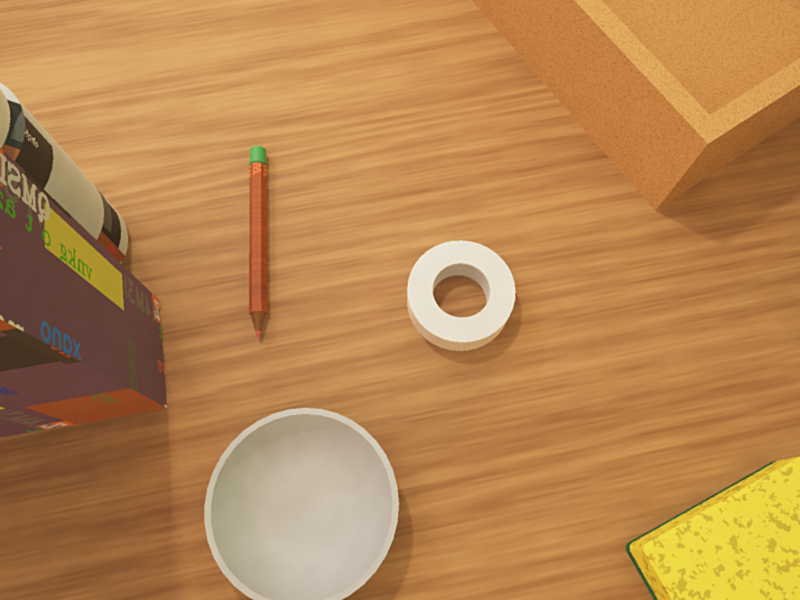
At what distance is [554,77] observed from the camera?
1.402 feet

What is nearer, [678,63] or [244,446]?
[244,446]

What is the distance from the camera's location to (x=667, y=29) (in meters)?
0.451

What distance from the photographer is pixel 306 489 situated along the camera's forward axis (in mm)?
355

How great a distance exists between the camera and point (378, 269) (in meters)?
0.400

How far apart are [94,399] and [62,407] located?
0.70 inches

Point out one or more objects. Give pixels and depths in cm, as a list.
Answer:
- pencil (258, 236): 39.6 cm

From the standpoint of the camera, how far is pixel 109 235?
0.375 metres

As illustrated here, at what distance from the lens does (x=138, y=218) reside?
41.1 cm

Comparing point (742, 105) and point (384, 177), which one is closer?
point (742, 105)

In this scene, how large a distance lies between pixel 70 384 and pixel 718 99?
16.02 inches

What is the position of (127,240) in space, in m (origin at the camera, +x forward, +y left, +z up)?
(0.399, 0.159, 0.035)

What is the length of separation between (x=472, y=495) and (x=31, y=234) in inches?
9.46

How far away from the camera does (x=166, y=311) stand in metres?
0.392

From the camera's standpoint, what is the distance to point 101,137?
1.408 ft

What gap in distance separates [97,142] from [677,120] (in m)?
0.342

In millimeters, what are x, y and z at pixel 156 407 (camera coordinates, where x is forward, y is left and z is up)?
(367, 131, -58)

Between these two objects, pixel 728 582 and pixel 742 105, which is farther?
pixel 742 105
